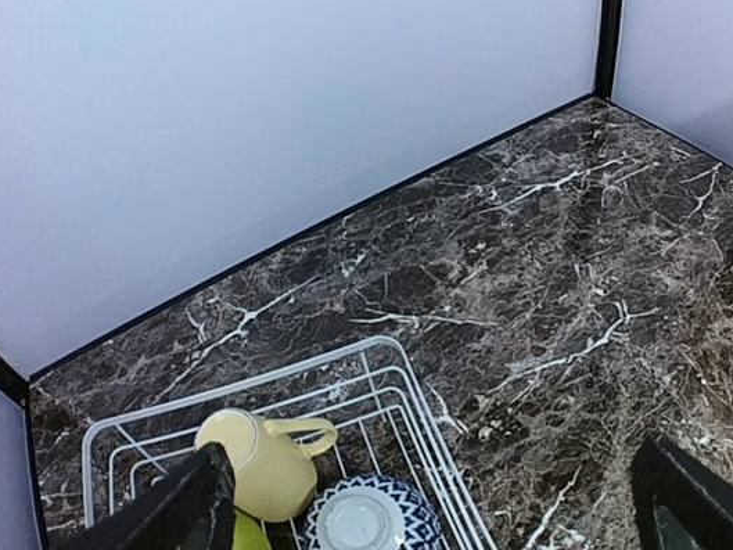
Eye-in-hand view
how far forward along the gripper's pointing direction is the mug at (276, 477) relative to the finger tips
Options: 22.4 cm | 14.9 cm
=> 14.9 cm
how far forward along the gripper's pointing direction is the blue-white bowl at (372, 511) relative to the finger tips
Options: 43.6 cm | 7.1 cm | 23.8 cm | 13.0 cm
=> 13.0 cm
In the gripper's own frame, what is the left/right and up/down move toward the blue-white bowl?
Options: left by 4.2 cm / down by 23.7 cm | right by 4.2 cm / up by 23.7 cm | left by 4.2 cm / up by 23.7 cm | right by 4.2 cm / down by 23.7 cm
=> left by 4.2 cm / down by 23.7 cm
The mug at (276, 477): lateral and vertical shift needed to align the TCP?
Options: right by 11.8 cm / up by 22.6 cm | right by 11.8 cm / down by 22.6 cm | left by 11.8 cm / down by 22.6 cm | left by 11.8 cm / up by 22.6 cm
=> left by 11.8 cm / down by 22.6 cm
